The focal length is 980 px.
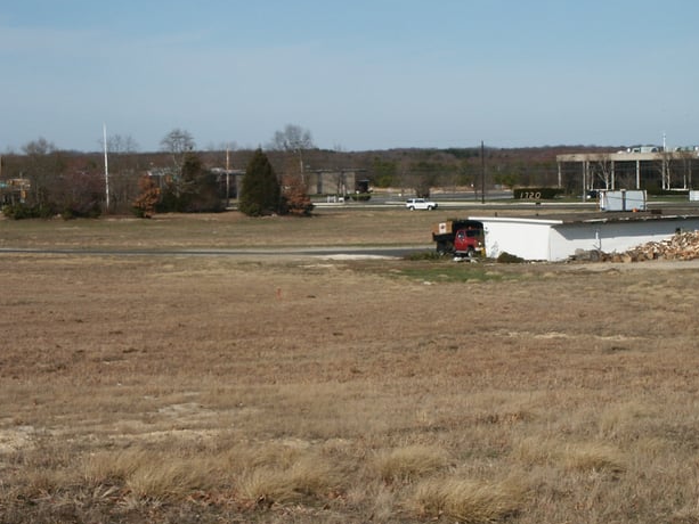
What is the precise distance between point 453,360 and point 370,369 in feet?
7.32

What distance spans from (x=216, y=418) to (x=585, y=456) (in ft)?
18.2

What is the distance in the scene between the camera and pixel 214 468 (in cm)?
854

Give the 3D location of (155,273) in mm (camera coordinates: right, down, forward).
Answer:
(-9347, 579, 47403)

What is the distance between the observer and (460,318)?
29.5m

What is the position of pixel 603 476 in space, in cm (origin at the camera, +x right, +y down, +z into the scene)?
(223, 188, 854)

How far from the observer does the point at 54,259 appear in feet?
184

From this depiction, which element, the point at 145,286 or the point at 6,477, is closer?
the point at 6,477

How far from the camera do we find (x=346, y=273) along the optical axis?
47.1 m

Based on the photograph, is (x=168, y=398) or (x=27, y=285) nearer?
(x=168, y=398)

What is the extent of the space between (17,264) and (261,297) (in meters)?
21.3

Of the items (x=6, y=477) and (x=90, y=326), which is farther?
(x=90, y=326)

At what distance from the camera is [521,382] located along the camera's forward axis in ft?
55.1

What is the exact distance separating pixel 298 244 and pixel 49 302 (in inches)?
1375

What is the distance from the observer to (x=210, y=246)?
67.5 m

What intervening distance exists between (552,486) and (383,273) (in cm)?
3859

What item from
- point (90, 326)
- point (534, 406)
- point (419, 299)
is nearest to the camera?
point (534, 406)

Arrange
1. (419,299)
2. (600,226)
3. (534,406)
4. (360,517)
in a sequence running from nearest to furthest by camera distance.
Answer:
1. (360,517)
2. (534,406)
3. (419,299)
4. (600,226)

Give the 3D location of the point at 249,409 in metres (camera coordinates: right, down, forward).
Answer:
(-1.40, 2.06, 13.70)

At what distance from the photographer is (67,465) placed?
874cm

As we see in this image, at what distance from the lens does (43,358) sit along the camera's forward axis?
2078 centimetres

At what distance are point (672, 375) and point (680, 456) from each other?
812cm

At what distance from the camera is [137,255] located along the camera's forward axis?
58268 millimetres
